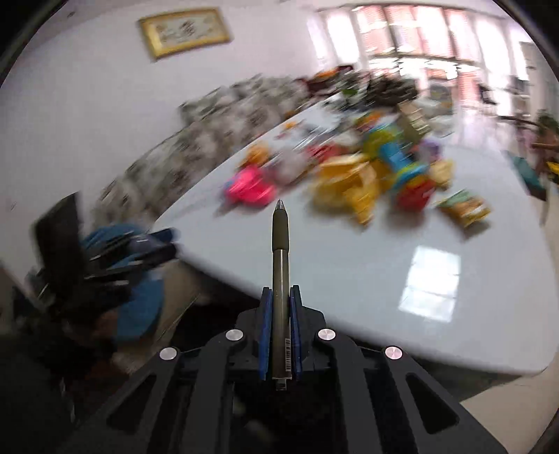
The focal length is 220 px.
I need to know: is the surface at x=346, y=167 over 42 cm from the camera?
A. No B. Yes
A
Tell me the distance from the viewpoint to the surface at x=217, y=229.
A. 22.0 cm B. 13.3 cm C. 8.0 cm D. 36.4 cm
D
camera to the surface at x=261, y=320 distance pls
A. 4.8 cm B. 9.1 cm
B
Checking: how far is the surface at x=229, y=203 from my camera right now?
A. 41.9 cm B. 105.5 cm C. 26.4 cm D. 66.5 cm
A
From where this photo was taken, how far away is the surface at x=166, y=89?
A. 125.9 cm B. 62.0 cm C. 255.6 cm
A
